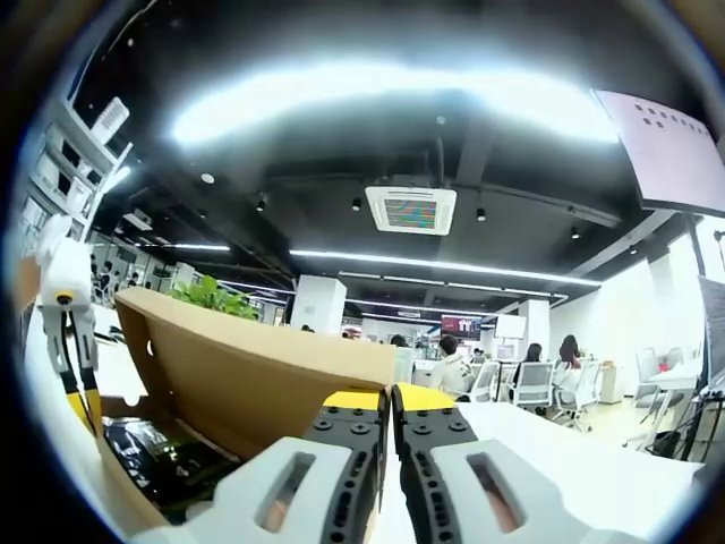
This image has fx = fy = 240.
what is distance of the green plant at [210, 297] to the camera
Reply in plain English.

About 0.60 m from the camera.

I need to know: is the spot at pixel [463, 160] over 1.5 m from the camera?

yes

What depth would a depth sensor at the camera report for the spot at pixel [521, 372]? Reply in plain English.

I'd estimate 2.23 m.

